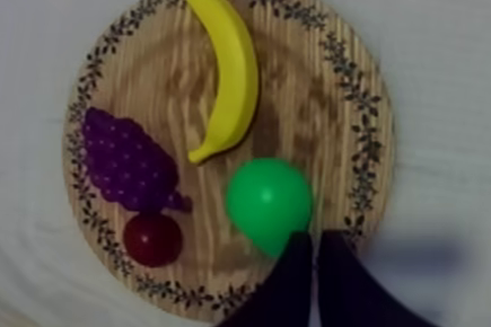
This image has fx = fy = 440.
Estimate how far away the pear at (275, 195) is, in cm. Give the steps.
True size ~ 6.7 cm
Edge pixels: (239, 230), (300, 172)
Size in pixels = sqrt((300 - 239)**2 + (230 - 172)**2) = 84 px
Depth = focal length * true size / size in pixels = 440 * 6.7 / 84 = 35.1 cm
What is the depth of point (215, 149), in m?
0.378
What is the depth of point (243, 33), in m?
0.365
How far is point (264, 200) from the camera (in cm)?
33.1
